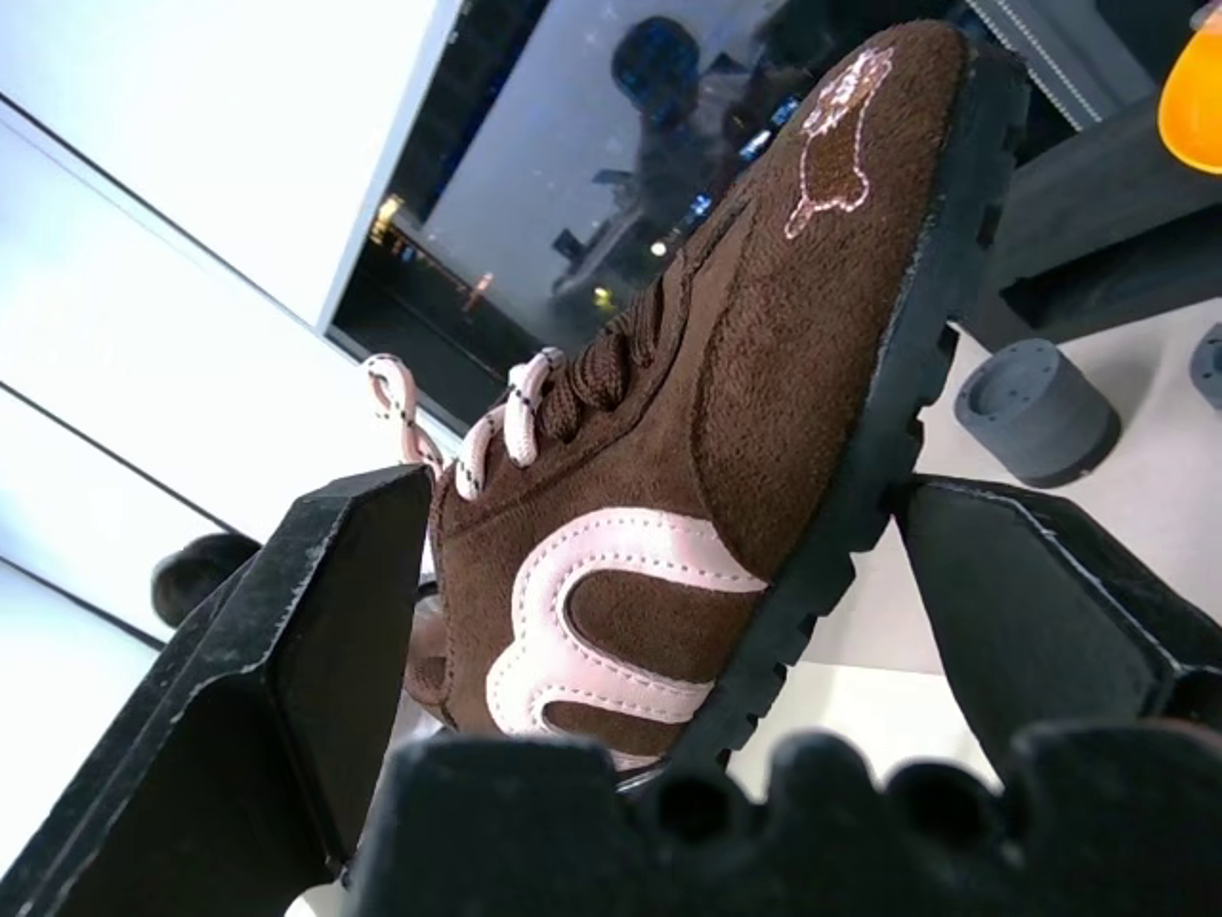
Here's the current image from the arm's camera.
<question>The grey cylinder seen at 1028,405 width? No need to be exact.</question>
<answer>3 inches.</answer>
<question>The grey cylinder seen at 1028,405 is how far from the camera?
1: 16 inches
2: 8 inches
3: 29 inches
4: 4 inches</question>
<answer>1: 16 inches</answer>
